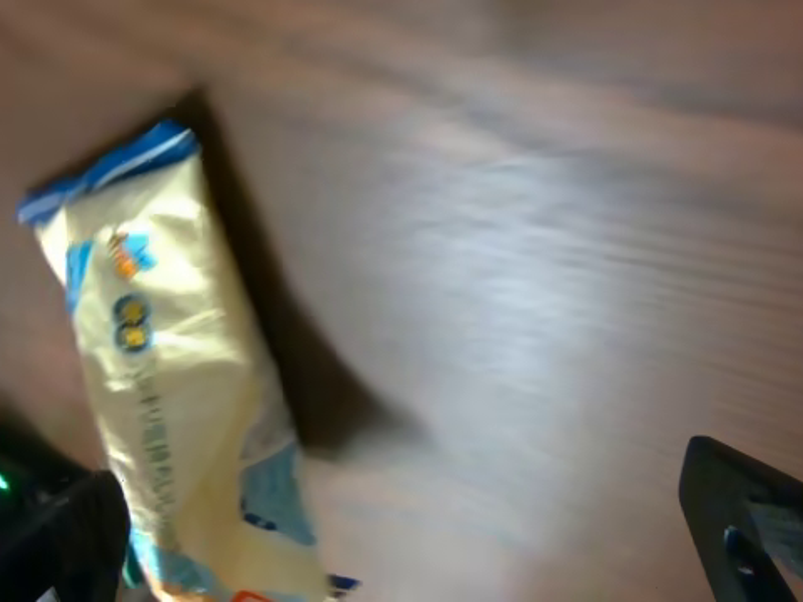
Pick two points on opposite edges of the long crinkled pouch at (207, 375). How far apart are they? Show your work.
True size ≈ 6.2 cm
Opposite edges: (96, 414), (268, 354)
Apparent size = sqrt((268 - 96)^2 + (414 - 354)^2) = 182 px
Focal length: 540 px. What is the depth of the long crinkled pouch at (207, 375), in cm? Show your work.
Depth = focal length * true size / apparent size = 540 * 6.2 / 182 = 18.4 cm
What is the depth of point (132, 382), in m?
0.182
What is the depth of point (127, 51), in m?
0.174
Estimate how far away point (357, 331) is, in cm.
20.9
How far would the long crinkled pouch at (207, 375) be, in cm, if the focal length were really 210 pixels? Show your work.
Depth = focal length * true size / apparent size = 210 * 6.2 / 182 = 7.2 cm
